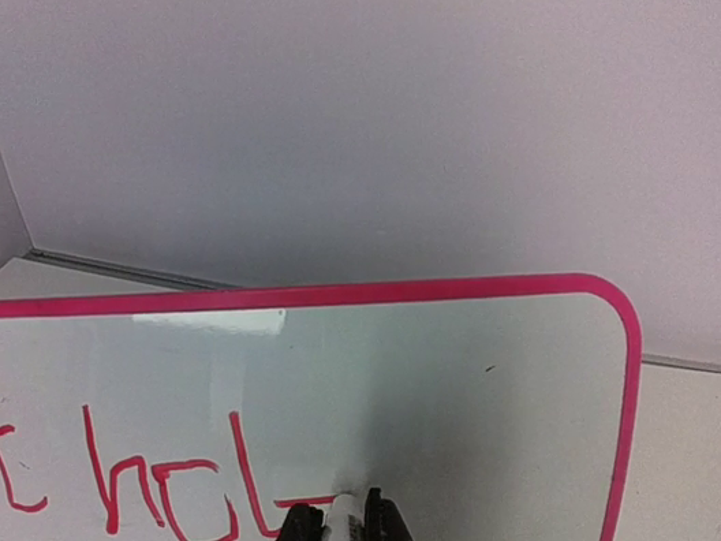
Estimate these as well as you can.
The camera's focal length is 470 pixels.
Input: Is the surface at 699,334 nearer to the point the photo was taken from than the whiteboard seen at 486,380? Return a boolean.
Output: false
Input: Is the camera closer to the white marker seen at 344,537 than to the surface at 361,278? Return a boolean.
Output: true
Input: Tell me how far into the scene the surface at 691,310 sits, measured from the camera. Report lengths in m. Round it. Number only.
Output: 0.45
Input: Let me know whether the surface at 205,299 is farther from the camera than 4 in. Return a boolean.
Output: true
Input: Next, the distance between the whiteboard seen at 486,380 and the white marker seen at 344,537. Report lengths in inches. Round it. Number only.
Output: 3
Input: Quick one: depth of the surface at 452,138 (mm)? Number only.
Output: 425
